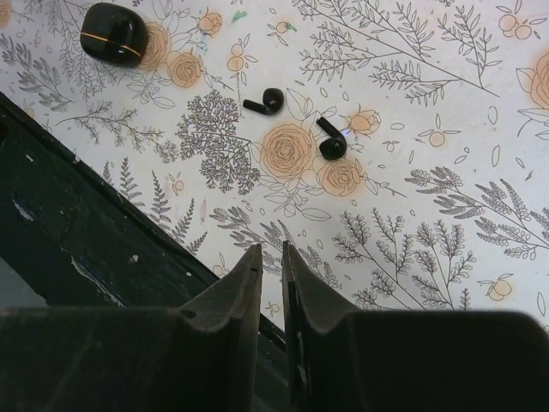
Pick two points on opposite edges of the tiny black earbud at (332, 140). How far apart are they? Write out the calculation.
True span ~ 2.5 cm
Edges: (331, 123), (334, 158)
Span in the image = sqrt((334 - 331)**2 + (158 - 123)**2) = 35 px
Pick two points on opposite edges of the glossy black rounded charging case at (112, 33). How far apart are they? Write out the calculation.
True span ~ 5.1 cm
Edges: (83, 25), (146, 44)
Span in the image = sqrt((146 - 83)**2 + (44 - 25)**2) = 66 px
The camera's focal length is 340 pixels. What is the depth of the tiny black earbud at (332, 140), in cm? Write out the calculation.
Distance = focal length * true span / span in the image = 340 * 2.5 / 35 = 24.3 cm
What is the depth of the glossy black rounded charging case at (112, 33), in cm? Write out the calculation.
Distance = focal length * true span / span in the image = 340 * 5.1 / 66 = 26.3 cm
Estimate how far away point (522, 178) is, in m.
0.198
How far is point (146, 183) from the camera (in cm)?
27.5
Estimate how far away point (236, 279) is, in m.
0.101
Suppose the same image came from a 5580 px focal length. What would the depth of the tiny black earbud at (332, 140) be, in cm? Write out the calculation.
Distance = focal length * true span / span in the image = 5580 * 2.5 / 35 = 398.6 cm
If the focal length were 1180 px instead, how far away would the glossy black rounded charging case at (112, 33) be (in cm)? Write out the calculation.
Distance = focal length * true span / span in the image = 1180 * 5.1 / 66 = 91.2 cm
